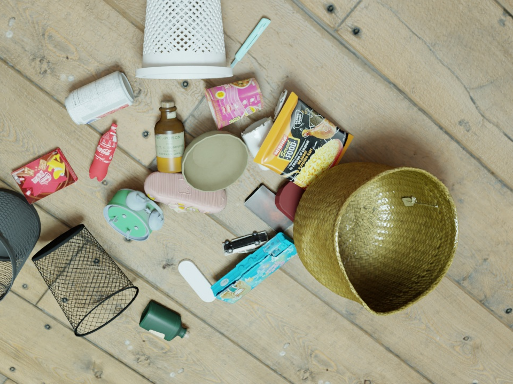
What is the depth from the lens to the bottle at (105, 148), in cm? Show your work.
Edge pixels: (115, 122), (95, 177)
True size across the view ≈ 13.5 cm
Size in the image = √((115 − 95)² + (177 − 122)²) = 59 px
Focal length ≈ 490 px
Distance from the camera = focal length × true size / size in the image = 490 × 13.5 / 59 = 112.1 cm
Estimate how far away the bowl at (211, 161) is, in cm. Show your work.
Edge pixels: (182, 161), (248, 161)
True size across the view ≈ 14.5 cm
Size in the image = 248 − 182 = 66 px
Distance from the camera = focal length × true size / size in the image = 490 × 14.5 / 66 = 107.7 cm
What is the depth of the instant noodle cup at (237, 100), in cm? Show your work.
Edge pixels: (210, 110), (261, 92)
True size across the view ≈ 11.6 cm
Size in the image = √((261 − 210)² + (110 − 92)²) = 54 px
Distance from the camera = focal length × true size / size in the image = 490 × 11.6 / 54 = 105.3 cm
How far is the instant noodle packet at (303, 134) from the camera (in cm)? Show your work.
Edge pixels: (273, 122), (340, 159)
True size across the view ≈ 16.7 cm
Size in the image = √((340 − 273)² + (159 − 122)²) = 77 px
Distance from the camera = focal length × true size / size in the image = 490 × 16.7 / 77 = 106.3 cm
